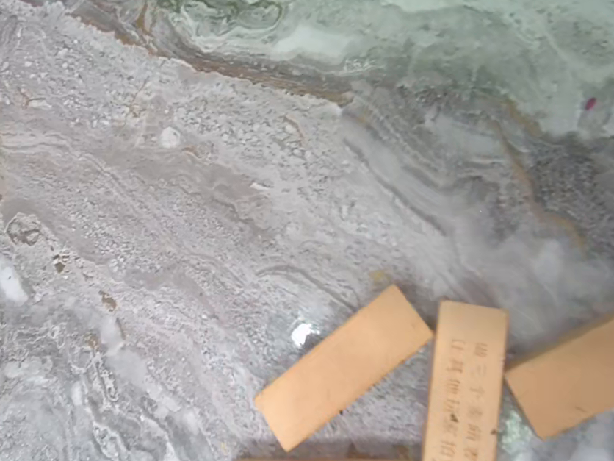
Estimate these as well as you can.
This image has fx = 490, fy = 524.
From where this photo was taken, how far away is the point at (250, 442)? (Unit: cm) Answer: In camera coordinates, the point at (250, 442) has a depth of 22 cm.
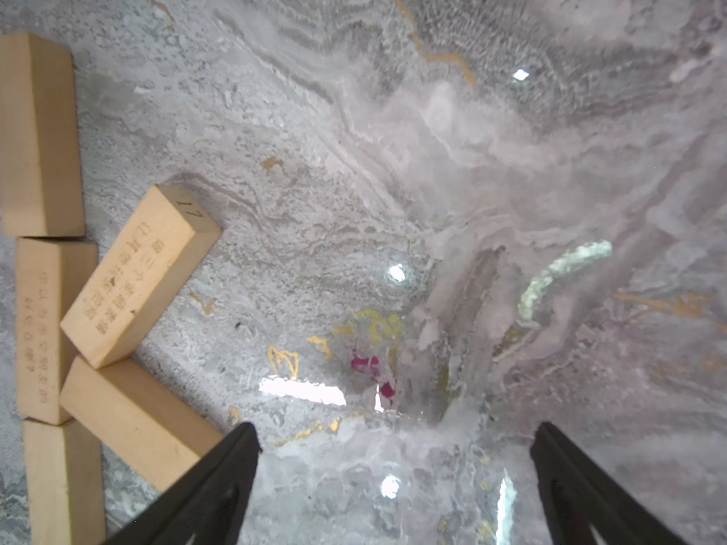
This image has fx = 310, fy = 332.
From where this photo was taken, how far away is the point at (58, 164)? (Unit: cm) Answer: In camera coordinates, the point at (58, 164) has a depth of 14 cm.
